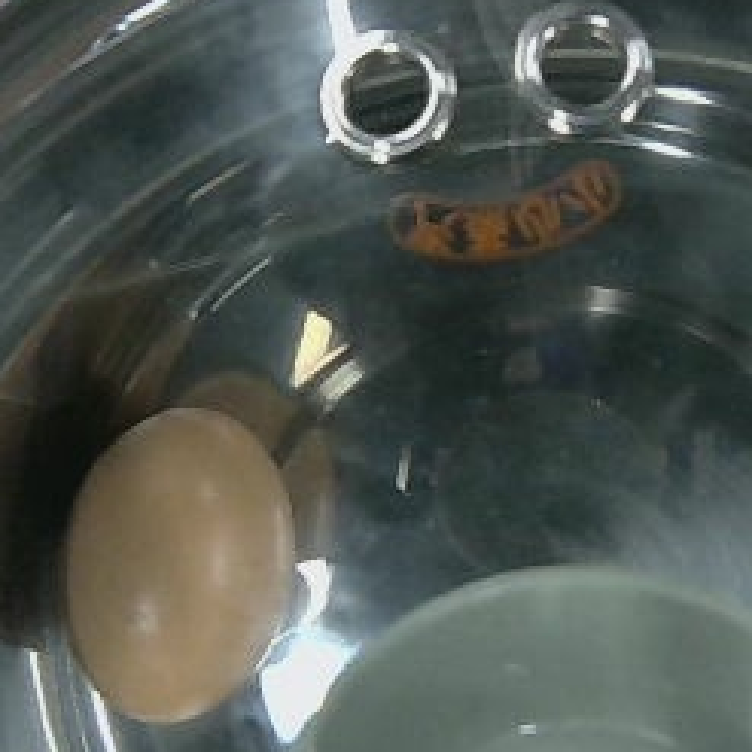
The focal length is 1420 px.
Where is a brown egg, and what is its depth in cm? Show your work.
Position in the image: (181, 522)
Edges: (179, 409), (179, 720)
Size in the image = 720 - 409 = 311 px
Actual size ~ 5.7 cm
Distance from the camera = focal length * actual size / size in the image = 1420 * 5.7 / 311 = 26.0 cm
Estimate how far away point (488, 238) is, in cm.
25.9
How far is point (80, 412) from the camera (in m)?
0.241
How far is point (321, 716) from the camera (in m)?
0.159
